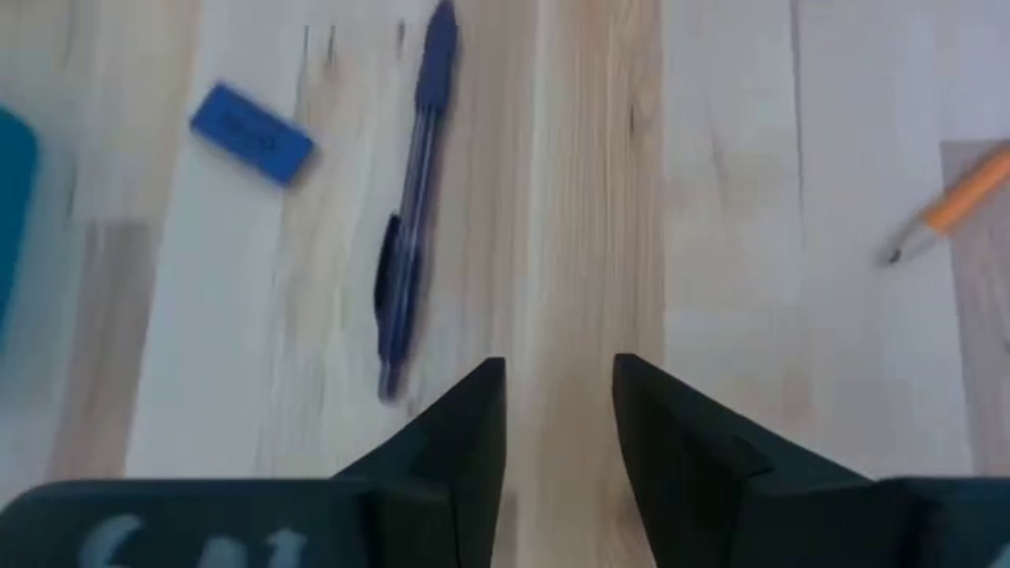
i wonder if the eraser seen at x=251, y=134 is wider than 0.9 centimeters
Yep
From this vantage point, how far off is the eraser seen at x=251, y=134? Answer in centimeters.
18 centimeters
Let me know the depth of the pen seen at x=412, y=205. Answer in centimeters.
17 centimeters
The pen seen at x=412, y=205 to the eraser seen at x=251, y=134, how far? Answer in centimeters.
6 centimeters
